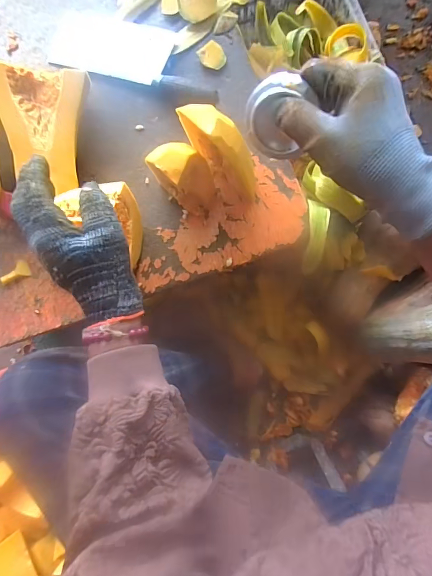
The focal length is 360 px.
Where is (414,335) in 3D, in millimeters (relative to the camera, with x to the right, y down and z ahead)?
(323, 77, 583)

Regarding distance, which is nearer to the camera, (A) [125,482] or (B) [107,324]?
(A) [125,482]

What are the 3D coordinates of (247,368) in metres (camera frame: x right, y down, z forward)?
(0.068, 0.172, 0.762)

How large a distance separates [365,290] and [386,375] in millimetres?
173

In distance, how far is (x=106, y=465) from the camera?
0.274 metres

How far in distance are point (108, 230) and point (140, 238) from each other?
0.190m

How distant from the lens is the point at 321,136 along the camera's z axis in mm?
248

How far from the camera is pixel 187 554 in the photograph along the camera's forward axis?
27.4cm

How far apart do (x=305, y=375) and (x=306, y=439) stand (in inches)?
4.90

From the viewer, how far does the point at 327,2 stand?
0.606 m

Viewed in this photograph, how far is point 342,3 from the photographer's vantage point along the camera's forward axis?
0.568 meters

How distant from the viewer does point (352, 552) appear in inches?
8.98

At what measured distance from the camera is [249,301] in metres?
0.771

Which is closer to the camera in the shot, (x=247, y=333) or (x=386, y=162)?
(x=386, y=162)

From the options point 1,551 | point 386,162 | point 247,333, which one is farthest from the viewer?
point 247,333

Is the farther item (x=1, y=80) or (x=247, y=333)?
(x=247, y=333)

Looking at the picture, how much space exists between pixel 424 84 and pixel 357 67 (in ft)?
2.547

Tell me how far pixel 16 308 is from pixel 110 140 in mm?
278

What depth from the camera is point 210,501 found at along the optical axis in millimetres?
353

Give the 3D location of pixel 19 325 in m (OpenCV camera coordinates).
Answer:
(-0.275, 0.052, 0.499)

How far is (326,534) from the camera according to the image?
24.7 centimetres

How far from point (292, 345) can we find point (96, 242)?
1.777 ft

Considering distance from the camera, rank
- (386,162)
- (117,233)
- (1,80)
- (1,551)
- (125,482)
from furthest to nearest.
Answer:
1. (1,551)
2. (1,80)
3. (117,233)
4. (125,482)
5. (386,162)
